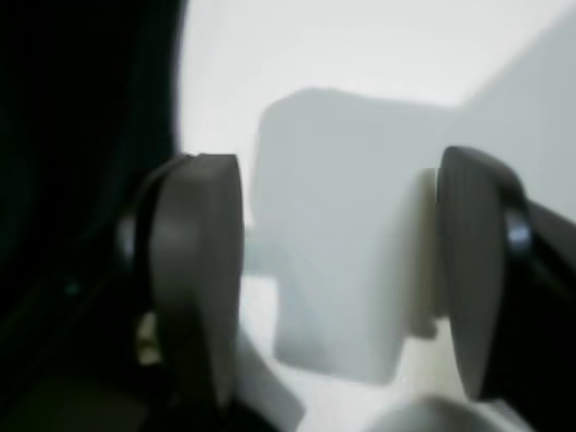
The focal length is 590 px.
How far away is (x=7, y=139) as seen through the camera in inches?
5.37

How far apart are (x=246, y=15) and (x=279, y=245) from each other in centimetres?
5.3

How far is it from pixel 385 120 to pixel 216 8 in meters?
0.047

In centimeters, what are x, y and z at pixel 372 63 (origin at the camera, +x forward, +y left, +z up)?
(12.7, -1.9, 3.3)

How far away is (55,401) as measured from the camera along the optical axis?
71mm

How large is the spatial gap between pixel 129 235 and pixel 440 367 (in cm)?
8.1

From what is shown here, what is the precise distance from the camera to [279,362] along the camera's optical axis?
0.482ft

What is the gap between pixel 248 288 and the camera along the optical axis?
14.6 cm

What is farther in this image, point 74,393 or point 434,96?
point 434,96

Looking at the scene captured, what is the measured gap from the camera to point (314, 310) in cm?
14.1

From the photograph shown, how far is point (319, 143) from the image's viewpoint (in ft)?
0.439

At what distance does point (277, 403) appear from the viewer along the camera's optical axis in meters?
0.149

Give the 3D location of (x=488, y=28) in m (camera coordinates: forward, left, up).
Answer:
(0.118, -0.041, 0.038)

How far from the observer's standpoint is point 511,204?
0.266 feet

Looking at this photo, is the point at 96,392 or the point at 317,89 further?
the point at 317,89

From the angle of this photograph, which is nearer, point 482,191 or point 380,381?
point 482,191

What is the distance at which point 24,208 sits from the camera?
138 mm

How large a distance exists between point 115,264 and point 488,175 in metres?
0.055

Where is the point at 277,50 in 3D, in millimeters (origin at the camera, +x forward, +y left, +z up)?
(133, 2, 37)

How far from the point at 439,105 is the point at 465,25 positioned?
17 mm

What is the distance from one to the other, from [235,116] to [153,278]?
63 millimetres
